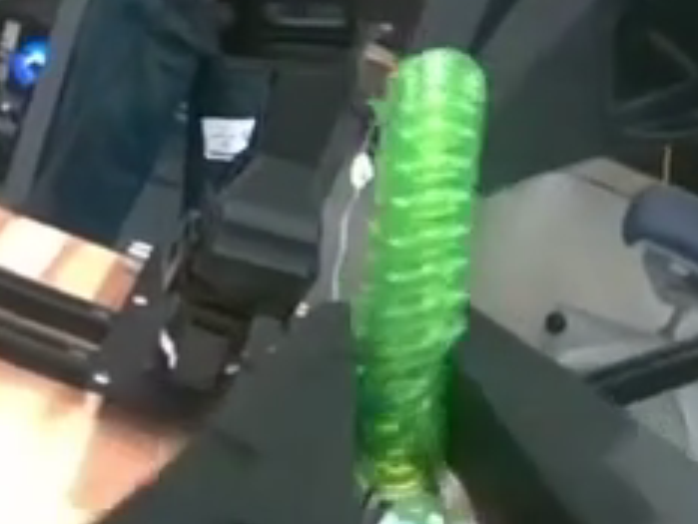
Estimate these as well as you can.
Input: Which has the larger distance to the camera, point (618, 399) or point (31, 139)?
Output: point (31, 139)
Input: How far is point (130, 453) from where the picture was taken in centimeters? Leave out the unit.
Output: 60.6
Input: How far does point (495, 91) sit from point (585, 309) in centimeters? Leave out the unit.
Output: 319.1
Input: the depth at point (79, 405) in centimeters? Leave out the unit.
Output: 62.7
